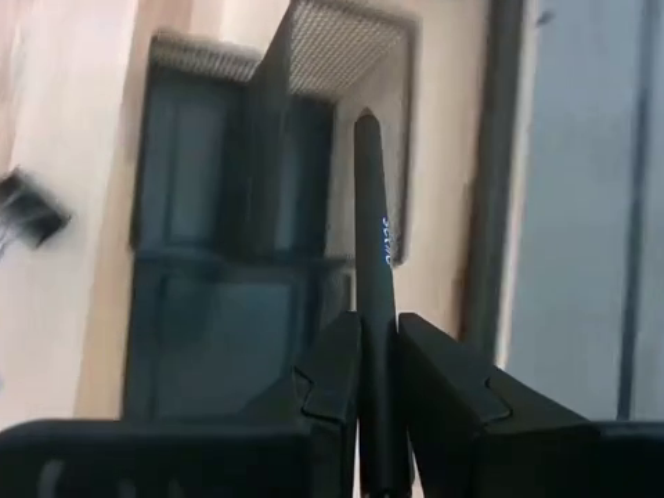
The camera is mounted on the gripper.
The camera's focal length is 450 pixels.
In this photo, of the black pen at pixel (371, 249) and the organizer at pixel (238, 208), the more distant one is the organizer.
The image puts the spot at pixel (331, 24) at a depth of 18.1 cm.
Measured from the camera, the spot at pixel (585, 75) is 160.1 cm away.
Seen from the camera, the spot at pixel (464, 260) lies at a depth of 31.3 cm.
The distance from the camera to the spot at pixel (606, 204) exceeds that to the spot at pixel (518, 202) by 129.6 cm.
Seen from the camera, of the spot at pixel (477, 334) and the spot at pixel (567, 412) the further one is the spot at pixel (477, 334).
